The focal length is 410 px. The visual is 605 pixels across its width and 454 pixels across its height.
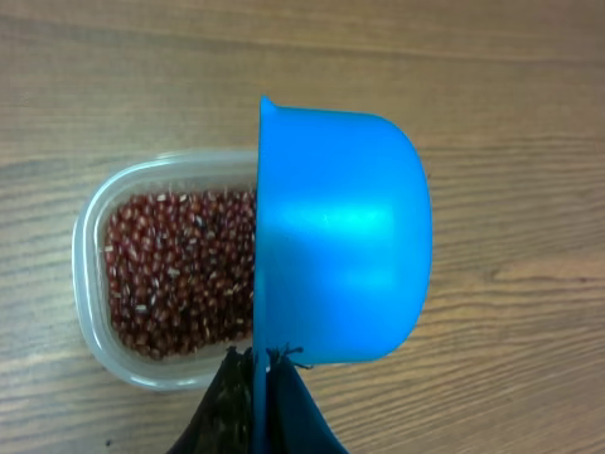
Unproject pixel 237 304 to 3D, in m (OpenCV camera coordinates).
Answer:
(-0.039, 0.046, 0.240)

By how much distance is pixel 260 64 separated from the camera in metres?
0.314

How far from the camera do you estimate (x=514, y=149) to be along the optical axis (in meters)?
0.408

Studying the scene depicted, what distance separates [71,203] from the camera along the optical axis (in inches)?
9.70

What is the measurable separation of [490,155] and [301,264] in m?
0.356

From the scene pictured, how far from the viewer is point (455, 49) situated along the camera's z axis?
1.306 feet

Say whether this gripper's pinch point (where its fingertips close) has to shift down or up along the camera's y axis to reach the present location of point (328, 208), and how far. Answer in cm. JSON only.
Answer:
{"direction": "up", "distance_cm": 3.9}

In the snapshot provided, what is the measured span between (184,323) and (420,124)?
0.868ft

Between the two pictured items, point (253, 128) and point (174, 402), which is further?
point (253, 128)

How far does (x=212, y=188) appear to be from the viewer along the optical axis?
9.36 inches

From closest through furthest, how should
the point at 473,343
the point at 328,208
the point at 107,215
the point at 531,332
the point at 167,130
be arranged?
the point at 328,208, the point at 107,215, the point at 167,130, the point at 473,343, the point at 531,332

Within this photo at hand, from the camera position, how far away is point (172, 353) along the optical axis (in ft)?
0.687

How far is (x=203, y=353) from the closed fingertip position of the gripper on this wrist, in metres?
0.137

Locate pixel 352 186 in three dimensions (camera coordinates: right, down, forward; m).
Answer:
(0.011, -0.010, 0.097)

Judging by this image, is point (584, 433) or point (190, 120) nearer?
point (190, 120)

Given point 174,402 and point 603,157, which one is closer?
point 174,402

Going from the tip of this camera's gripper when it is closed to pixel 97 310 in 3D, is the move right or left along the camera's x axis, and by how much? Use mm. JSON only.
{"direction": "left", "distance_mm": 86}

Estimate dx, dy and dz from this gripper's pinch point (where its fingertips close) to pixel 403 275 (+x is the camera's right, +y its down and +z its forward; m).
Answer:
(0.032, -0.023, 0.005)

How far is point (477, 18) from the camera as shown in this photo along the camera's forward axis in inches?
16.39

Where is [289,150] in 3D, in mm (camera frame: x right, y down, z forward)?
(-3, -18, 96)

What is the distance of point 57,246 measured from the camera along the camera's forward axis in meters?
0.240

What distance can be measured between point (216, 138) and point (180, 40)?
77 millimetres

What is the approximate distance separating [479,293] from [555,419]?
0.131 meters

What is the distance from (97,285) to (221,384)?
13.7 cm

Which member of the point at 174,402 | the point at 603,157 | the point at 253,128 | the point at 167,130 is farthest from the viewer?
the point at 603,157

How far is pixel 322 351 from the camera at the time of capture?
0.336ft

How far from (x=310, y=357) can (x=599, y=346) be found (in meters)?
0.421
